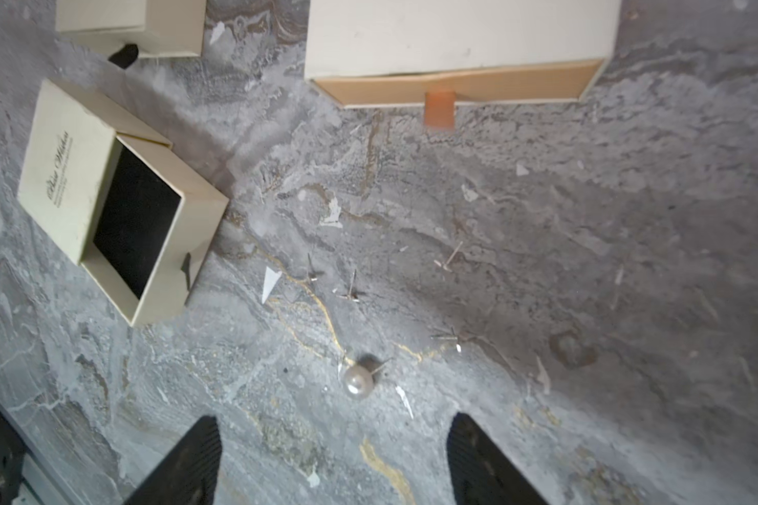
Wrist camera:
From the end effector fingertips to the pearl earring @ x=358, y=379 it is 5.6 centimeters.
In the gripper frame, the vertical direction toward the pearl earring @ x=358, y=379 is down.
